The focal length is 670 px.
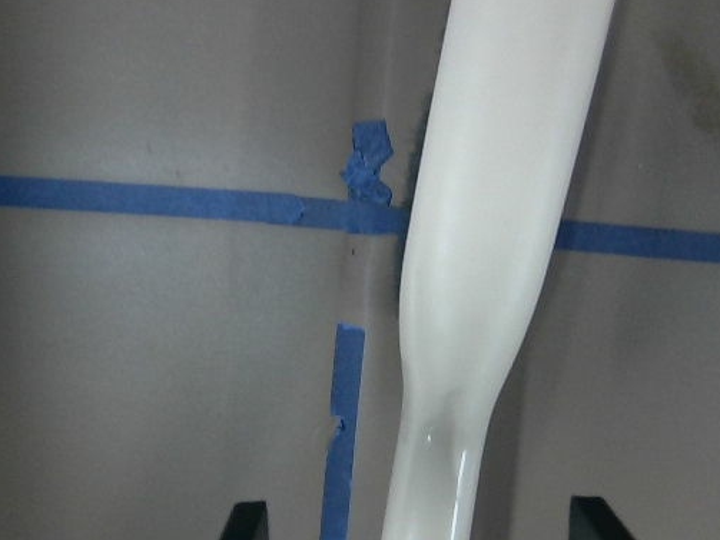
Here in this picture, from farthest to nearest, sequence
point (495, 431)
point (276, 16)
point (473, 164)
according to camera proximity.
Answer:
point (495, 431)
point (276, 16)
point (473, 164)

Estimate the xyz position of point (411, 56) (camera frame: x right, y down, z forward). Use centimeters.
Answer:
(1.7, -7.1, 22.4)

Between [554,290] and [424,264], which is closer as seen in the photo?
[424,264]

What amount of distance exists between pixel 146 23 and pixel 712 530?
0.904 feet

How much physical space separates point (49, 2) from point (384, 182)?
4.94 inches

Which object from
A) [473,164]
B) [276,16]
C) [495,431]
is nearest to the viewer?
[473,164]

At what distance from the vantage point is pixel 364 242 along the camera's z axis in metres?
0.234

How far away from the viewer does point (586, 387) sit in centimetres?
24.2

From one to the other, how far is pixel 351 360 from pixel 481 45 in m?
0.117

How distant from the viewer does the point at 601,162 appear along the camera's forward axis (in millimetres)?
229

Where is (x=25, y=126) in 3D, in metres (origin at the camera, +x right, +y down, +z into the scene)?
(-0.114, -0.049, 0.229)

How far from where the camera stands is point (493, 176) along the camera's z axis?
184 mm

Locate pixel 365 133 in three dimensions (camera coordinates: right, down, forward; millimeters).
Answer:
(2, -46, 228)

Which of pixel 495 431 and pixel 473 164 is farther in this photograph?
pixel 495 431

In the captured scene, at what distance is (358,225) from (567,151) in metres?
0.078

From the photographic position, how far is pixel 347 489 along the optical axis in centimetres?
25.0

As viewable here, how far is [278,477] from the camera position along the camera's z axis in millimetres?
249

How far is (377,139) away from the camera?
0.228 metres

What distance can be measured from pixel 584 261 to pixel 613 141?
4.2cm

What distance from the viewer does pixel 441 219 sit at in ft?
0.620

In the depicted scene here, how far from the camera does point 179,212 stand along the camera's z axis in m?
0.233

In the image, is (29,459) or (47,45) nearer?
(47,45)

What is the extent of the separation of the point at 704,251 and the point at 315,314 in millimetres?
139
